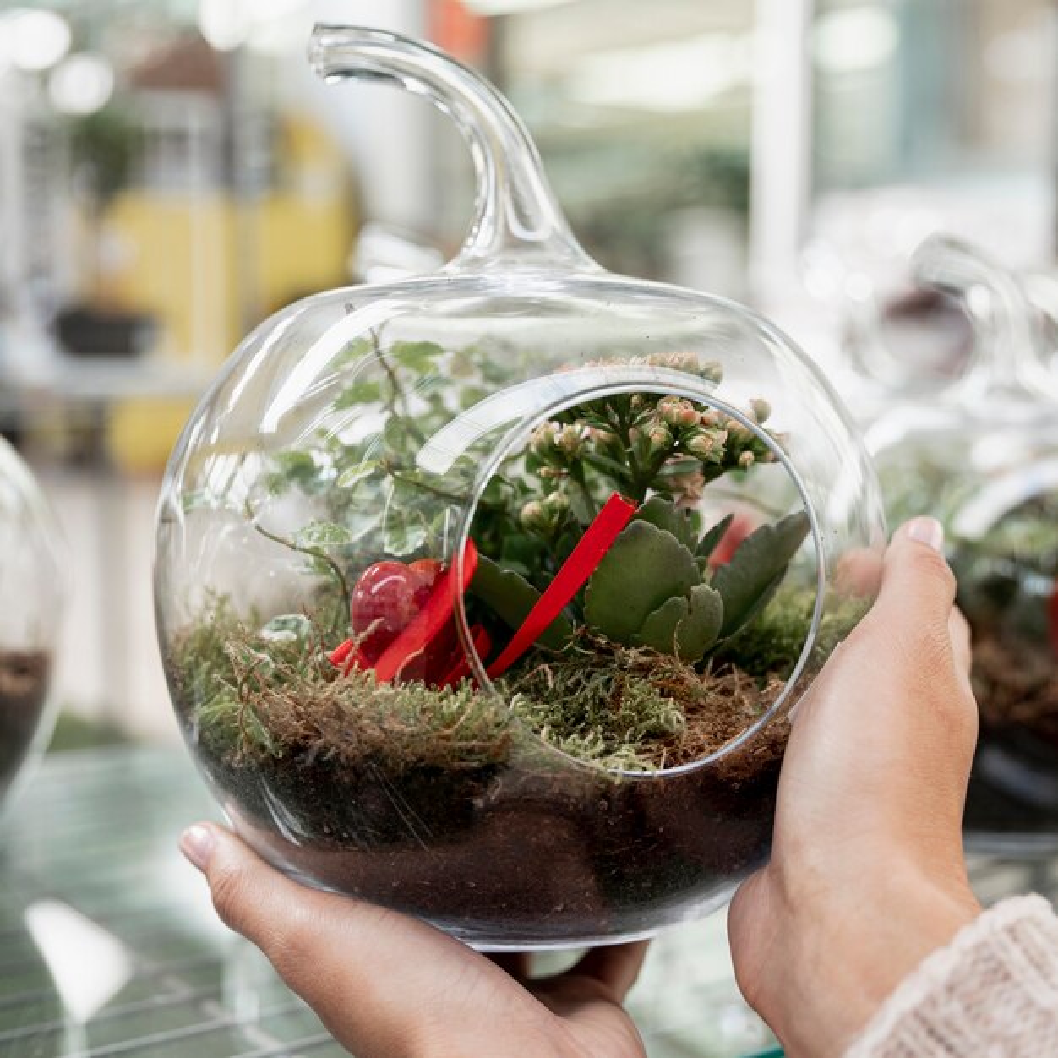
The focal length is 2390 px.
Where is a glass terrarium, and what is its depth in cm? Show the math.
Pixel: (507, 568)
Edges: (474, 75), (521, 947)
Size in pixels = √((521 - 474)² + (947 - 75)²) = 873 px
Actual size ≈ 22.7 cm
Distance = focal length · actual size / size in pixels = 2390 · 22.7 / 873 = 62.1 cm
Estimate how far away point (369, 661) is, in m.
0.60
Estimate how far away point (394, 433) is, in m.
0.62
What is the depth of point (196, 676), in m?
0.65
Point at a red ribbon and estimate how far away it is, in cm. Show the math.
Pixel: (568, 578)
Edges: (494, 678), (627, 499)
Size in pixels = √((627 - 494)² + (678 - 499)²) = 223 px
Actual size ≈ 5.6 cm
Distance = focal length · actual size / size in pixels = 2390 · 5.6 / 223 = 60.0 cm
